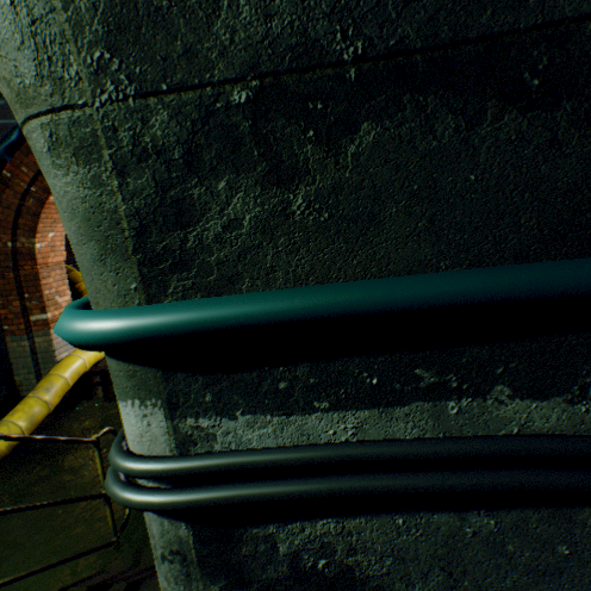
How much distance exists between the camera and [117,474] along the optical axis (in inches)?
55.7

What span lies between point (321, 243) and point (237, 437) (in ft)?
2.24

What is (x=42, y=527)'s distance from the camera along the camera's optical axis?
14.6 ft

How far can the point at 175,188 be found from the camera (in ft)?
3.52

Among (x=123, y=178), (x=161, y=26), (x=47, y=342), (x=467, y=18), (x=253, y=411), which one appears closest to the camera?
(x=467, y=18)

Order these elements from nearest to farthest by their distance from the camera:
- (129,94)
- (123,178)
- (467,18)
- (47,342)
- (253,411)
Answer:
(467,18) < (129,94) < (123,178) < (253,411) < (47,342)

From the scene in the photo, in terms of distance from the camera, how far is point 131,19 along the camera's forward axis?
900mm

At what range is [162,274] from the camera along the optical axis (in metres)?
1.16

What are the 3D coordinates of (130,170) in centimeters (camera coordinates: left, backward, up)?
(46, -107, 35)

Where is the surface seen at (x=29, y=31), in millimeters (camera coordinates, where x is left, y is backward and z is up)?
(666, -935, 665)

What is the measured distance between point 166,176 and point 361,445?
972 millimetres

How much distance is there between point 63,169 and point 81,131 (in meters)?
0.13

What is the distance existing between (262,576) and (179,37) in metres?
1.67

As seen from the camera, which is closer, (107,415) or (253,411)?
(253,411)

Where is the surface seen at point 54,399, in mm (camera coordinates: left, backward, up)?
(3549, -6019, -1501)

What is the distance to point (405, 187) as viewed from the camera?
1.00m

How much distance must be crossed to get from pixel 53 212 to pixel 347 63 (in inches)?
273

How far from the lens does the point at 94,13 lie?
90cm

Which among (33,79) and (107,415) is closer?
(33,79)

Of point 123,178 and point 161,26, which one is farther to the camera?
point 123,178

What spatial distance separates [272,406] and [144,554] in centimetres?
325

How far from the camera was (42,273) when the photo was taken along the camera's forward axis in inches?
256

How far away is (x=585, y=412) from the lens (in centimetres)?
108
